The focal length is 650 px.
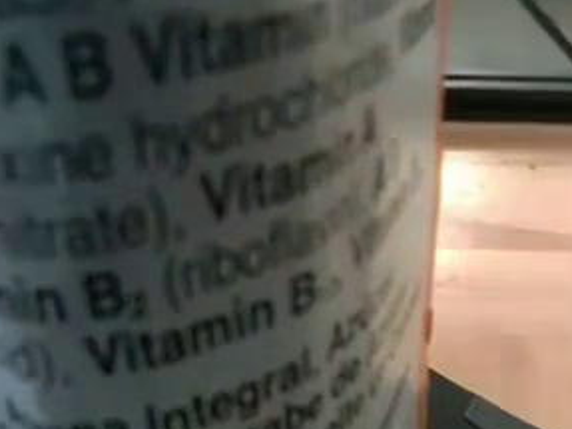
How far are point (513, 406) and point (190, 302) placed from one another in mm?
203

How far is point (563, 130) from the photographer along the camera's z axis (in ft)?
1.20

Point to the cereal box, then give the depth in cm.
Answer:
(182,226), 4.6 cm

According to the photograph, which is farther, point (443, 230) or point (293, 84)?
point (443, 230)

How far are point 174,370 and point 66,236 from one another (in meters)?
0.01

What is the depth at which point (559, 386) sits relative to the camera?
0.23m

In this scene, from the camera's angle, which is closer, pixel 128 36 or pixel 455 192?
pixel 128 36

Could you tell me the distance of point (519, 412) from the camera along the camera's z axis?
0.22 m

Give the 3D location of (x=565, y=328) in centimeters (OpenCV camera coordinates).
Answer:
(10.1, 4.2, 25.5)

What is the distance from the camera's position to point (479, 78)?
1.220 ft

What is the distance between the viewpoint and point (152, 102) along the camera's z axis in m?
0.04

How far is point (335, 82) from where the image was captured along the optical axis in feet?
0.16

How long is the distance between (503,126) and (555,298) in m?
0.12

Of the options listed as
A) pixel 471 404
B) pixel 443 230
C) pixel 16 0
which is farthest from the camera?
pixel 443 230

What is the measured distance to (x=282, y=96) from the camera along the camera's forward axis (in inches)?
1.82

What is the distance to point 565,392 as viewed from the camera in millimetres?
232

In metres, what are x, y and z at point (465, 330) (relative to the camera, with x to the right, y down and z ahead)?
(0.064, 0.042, 0.248)
